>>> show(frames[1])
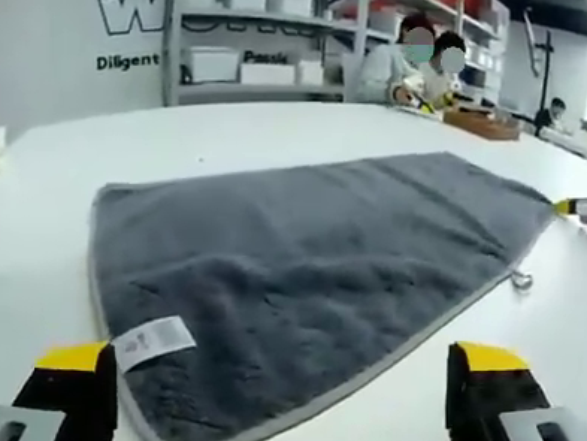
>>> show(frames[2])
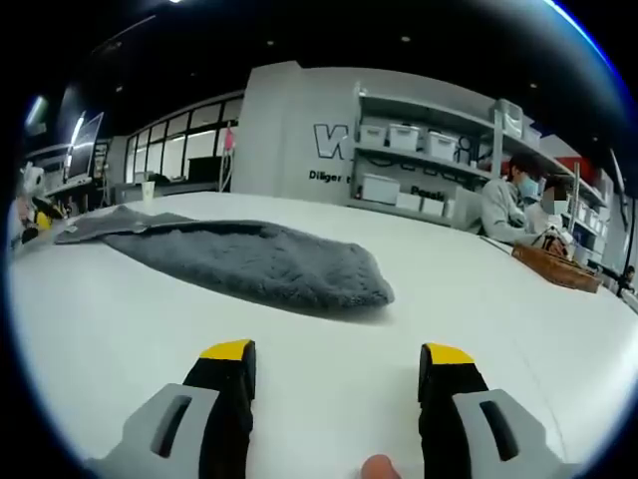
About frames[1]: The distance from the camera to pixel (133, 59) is 2.106 m.
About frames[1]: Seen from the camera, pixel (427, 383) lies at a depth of 0.176 m.
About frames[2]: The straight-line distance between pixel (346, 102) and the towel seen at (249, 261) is 2.815 m.
